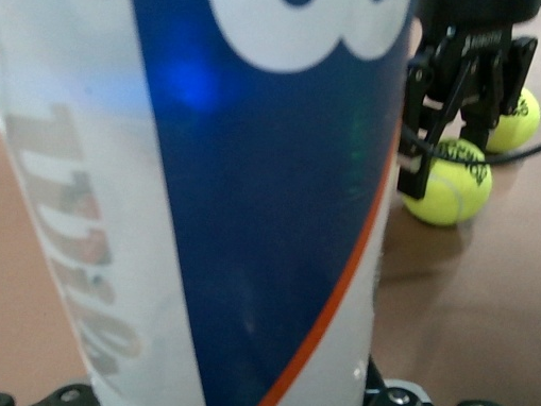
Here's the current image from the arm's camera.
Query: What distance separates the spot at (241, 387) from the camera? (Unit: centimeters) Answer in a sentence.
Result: From the viewpoint of this photo, the spot at (241, 387) is 7.7 centimeters away.
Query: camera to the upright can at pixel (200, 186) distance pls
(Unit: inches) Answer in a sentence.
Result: The distance between the lens and the upright can at pixel (200, 186) is 2.4 inches.
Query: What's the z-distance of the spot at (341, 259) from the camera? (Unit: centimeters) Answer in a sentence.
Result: The estimated depth of the spot at (341, 259) from the camera is 7.4 centimeters.
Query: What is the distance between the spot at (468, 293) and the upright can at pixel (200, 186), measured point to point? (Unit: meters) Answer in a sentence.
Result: The upright can at pixel (200, 186) lies at a distance from the spot at (468, 293) of about 0.274 meters.
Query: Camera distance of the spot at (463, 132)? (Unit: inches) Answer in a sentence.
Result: The spot at (463, 132) lies at roughly 12.9 inches from the camera.
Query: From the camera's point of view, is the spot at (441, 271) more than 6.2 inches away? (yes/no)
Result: Yes.
